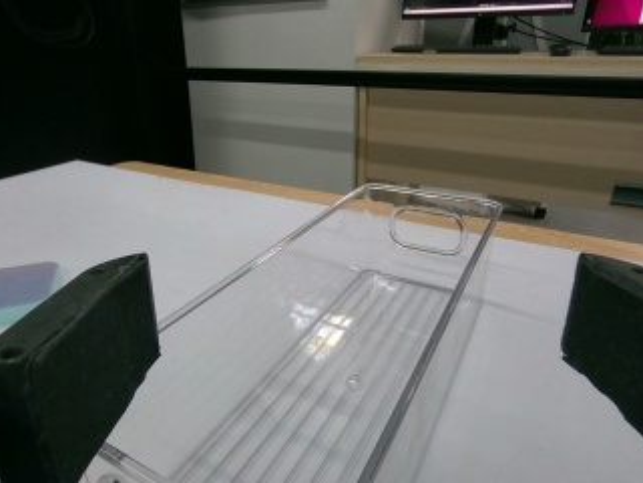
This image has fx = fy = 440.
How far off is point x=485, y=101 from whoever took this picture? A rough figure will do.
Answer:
The depth is 51 inches.
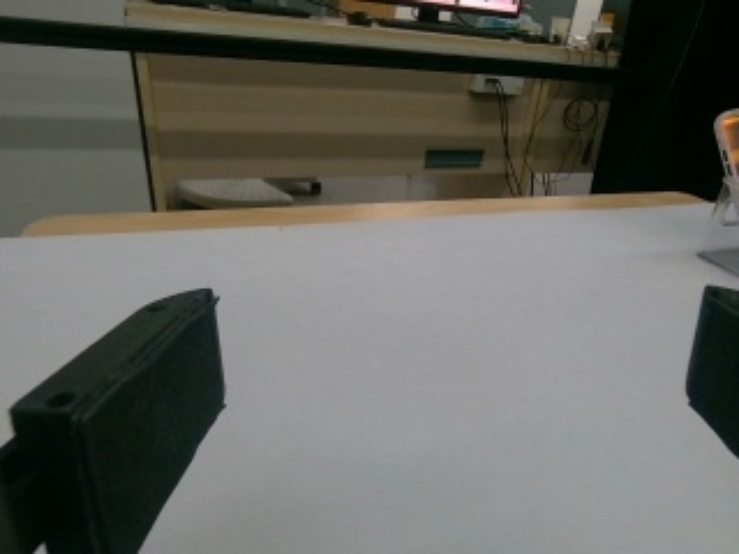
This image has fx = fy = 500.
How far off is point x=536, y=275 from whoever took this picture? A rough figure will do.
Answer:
The depth is 15 inches.
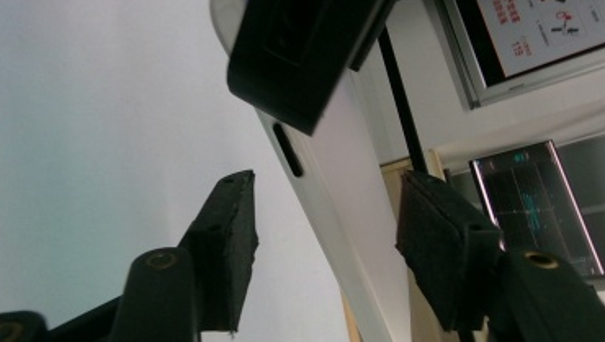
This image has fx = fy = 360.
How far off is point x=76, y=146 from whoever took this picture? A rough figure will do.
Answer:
The depth is 7 inches.
